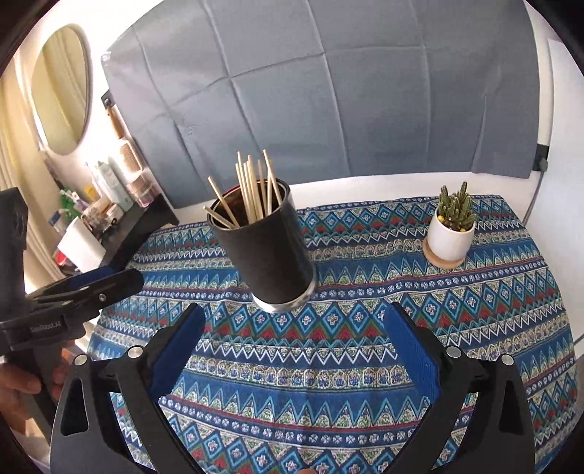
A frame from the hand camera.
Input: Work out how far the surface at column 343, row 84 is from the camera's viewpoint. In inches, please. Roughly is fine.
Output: 14
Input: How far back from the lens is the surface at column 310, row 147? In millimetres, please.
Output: 488
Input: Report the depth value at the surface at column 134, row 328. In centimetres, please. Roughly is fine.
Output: 37
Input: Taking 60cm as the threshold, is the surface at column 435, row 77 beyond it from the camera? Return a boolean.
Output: False
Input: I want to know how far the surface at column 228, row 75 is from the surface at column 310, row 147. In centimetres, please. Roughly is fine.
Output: 26
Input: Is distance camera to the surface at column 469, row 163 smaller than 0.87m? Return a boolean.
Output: True
